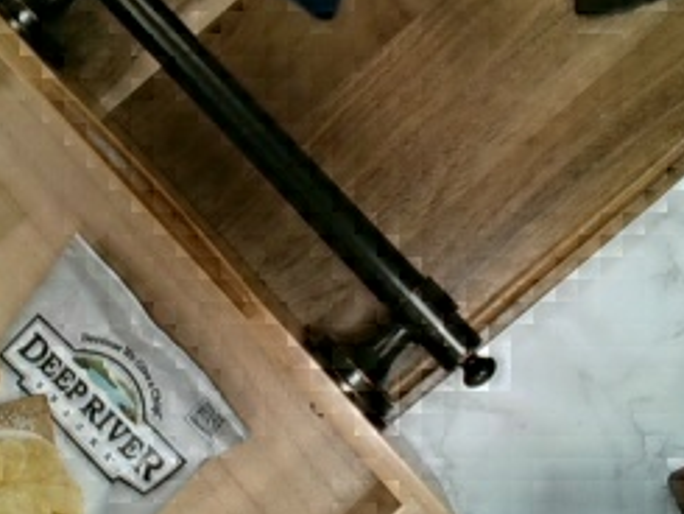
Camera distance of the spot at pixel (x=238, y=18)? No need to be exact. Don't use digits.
Forty-five centimetres.
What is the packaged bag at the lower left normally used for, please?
Holding snacks.
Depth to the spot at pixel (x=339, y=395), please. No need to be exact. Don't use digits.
Thirty-five centimetres.
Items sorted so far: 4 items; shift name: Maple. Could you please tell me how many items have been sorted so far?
So far, 4 items have been sorted.
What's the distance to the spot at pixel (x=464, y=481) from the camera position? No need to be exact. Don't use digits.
Forty-five centimetres.
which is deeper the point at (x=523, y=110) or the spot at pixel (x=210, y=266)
The point at (x=523, y=110).
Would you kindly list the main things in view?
In view are a snack bag, a dark metal bar with a rounded end, wooden surfaces and a pale marbled surface.
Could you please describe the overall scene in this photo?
A brown wooden surface with a dark metal bar mounted along it fills much of the view, next to a lighter wooden surface. A silvery-grey snack bag rests on the lighter wood at the lower left. A pale, marbled surface is visible on the right.
